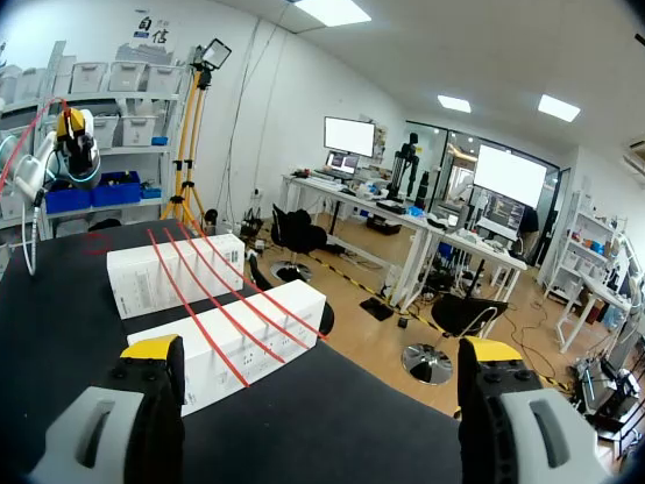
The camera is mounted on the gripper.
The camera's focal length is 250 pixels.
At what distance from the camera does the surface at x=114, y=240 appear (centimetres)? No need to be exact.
54

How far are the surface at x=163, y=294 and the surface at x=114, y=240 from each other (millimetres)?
388

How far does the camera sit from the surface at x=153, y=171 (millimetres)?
1873

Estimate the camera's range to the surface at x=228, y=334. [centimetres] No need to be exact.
25

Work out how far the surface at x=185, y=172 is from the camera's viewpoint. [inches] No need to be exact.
81

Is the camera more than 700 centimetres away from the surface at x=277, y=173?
no

